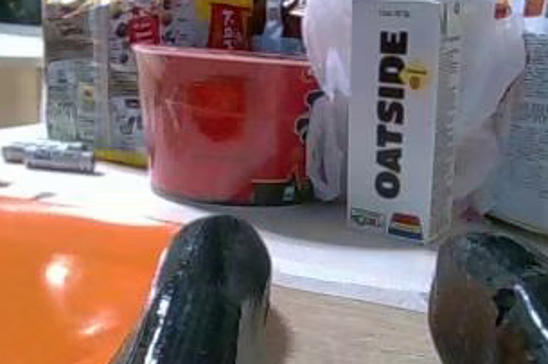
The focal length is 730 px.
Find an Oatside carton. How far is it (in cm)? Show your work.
Position in the image: (405, 38)
Edges: (348, 116), (453, 120)
Apparent size = √((453 - 348)² + (120 - 116)²) = 105 px
Real size ≈ 5.1 cm
Distance = focal length · real size / apparent size = 730 · 5.1 / 105 = 35.5 cm
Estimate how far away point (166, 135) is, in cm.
41.1
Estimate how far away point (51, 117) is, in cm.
55.5
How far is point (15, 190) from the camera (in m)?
0.406
